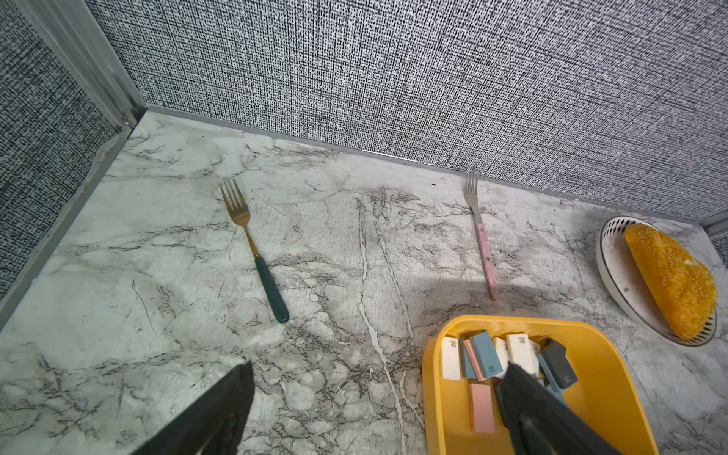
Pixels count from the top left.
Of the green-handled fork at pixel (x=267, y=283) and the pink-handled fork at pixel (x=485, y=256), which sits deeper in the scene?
The pink-handled fork is more distant.
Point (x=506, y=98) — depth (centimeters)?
Looks like 38.0 cm.
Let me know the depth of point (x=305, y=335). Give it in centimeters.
29.3 cm.
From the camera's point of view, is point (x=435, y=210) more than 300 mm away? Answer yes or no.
Yes
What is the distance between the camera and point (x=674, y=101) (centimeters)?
About 37.0 cm.
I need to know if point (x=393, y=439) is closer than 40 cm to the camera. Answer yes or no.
Yes
